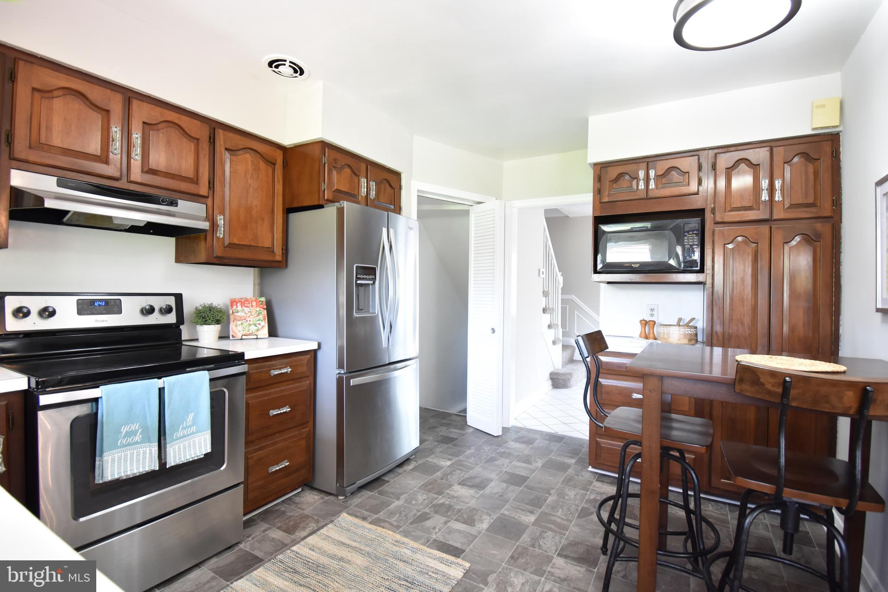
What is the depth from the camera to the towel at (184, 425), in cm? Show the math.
Edges: (184, 373), (187, 462)
Physical size parallel to the image plane ≈ 37.9 cm
Size in the image = √((187 - 184)² + (462 - 373)²) = 89 px
Focal length ≈ 390 px
Depth = focal length × physical size / size in the image = 390 × 37.9 / 89 = 166.1 cm
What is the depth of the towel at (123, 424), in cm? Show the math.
Edges: (126, 382), (125, 478)
Physical size parallel to the image plane ≈ 37.1 cm
Size in the image = √((126 - 125)² + (478 - 382)²) = 96 px
Depth = focal length × physical size / size in the image = 390 × 37.1 / 96 = 150.7 cm
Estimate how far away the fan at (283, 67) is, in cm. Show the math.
Edges: (265, 61), (307, 74)
Physical size parallel to the image plane ≈ 24.6 cm
Size in the image = √((307 - 265)² + (74 - 61)²) = 44 px
Depth = focal length × physical size / size in the image = 390 × 24.6 / 44 = 218.0 cm
